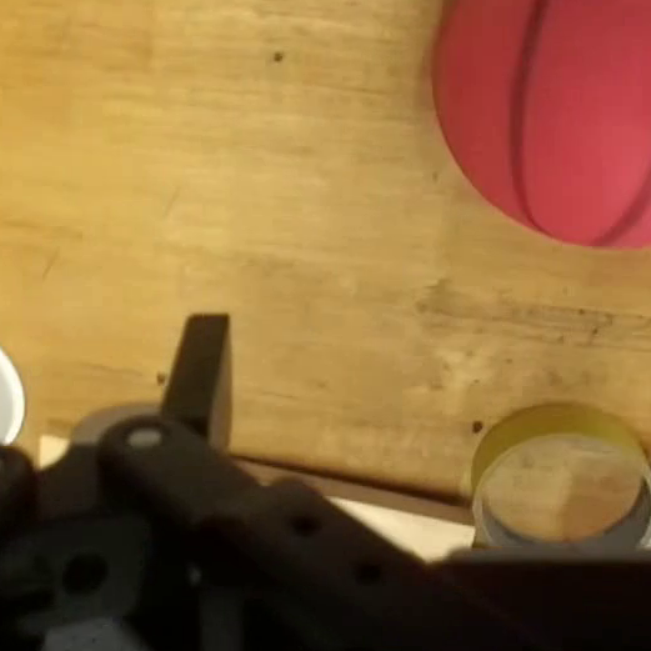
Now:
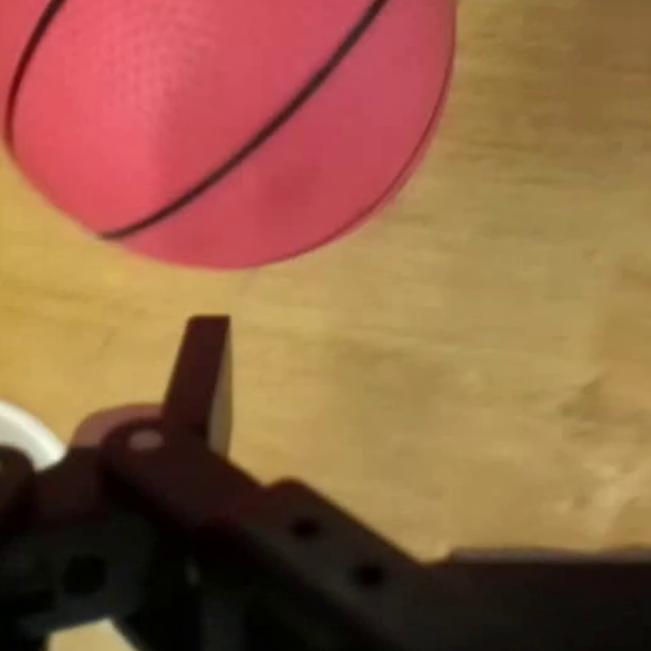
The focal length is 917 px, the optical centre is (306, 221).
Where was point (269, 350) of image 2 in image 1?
[185, 264]
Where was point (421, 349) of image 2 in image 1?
[308, 260]
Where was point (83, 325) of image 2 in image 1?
[31, 249]
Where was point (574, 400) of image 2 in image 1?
[426, 298]
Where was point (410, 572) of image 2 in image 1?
on the gripper
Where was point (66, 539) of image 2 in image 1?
on the gripper
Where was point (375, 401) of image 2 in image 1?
[273, 306]
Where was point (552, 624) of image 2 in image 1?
on the gripper
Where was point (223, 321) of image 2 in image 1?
on the gripper
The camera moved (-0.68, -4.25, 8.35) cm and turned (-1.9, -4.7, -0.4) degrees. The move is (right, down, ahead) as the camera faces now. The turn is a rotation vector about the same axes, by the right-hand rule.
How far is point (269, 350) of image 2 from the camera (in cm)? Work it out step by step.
In image 1: (185, 264)
Lens distortion: small
Without the rotation = (185, 264) rotated by (1.9, 4.7, 0.4) degrees = (261, 233)
Shift in y = 233 − 350 = -117 px
Pixels from centre = 233 − 221 = 12 px
Depth = (focal length × move down − pixels from centre × move ahead) ÷ shift = (917 × (-4.25) − 12 × 8.35) ÷ (-117) = (-3897.25 − 100.2) ÷ (-117) = -3997.45 ÷ (-117) = 34.2 cm
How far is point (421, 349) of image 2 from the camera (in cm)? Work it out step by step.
In image 1: (308, 260)
Lens distortion: small
Without the rotation = (308, 260) rotated by (1.9, 4.7, 0.4) degrees = (383, 230)
Shift in y = 230 − 349 = -119 px
Pixels from centre = 230 − 221 = 9 px
Depth = (focal length × move down − pixels from centre × move ahead) ÷ shift = (917 × (-4.25) − 9 × 8.35) ÷ (-119) = (-3897.25 − 75.15) ÷ (-119) = -3972.4 ÷ (-119) = 33.4 cm
